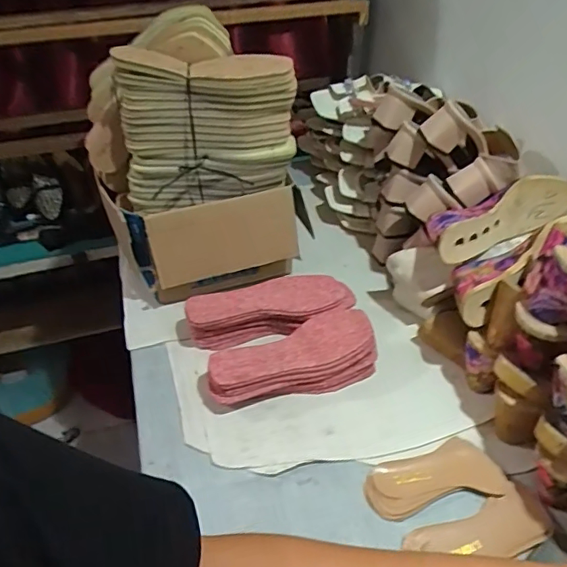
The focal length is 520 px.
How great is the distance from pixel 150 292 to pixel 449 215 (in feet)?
1.52

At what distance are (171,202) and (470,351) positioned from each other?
47.8 centimetres

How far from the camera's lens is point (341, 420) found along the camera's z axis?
0.70 m

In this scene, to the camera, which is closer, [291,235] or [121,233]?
[121,233]

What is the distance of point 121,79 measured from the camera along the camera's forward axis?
68.3cm

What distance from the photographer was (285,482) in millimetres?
634

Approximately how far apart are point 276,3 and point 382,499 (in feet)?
3.23

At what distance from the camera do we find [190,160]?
0.74 m

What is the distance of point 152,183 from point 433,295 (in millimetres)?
447

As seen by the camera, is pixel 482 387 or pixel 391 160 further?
pixel 391 160

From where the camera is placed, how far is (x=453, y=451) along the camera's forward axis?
2.137ft

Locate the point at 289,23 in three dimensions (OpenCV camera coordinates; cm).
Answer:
(1.4, -57.1, 113.7)

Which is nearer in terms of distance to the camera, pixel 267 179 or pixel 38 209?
pixel 267 179

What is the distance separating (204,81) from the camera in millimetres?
648

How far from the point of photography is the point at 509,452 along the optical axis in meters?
0.68

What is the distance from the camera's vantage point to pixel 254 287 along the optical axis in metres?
0.81

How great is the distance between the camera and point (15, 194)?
1.19 metres

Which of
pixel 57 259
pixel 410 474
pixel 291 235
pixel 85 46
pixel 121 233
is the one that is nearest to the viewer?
pixel 410 474

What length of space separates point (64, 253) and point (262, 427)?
717 mm

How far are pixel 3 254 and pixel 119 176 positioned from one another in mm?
522

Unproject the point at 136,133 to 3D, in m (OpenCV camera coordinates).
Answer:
(-0.201, -0.205, 0.708)

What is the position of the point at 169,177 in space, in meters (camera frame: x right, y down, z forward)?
(-0.164, -0.153, 0.747)

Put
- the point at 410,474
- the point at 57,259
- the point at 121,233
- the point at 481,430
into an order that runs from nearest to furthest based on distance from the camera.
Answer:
the point at 410,474 → the point at 481,430 → the point at 121,233 → the point at 57,259
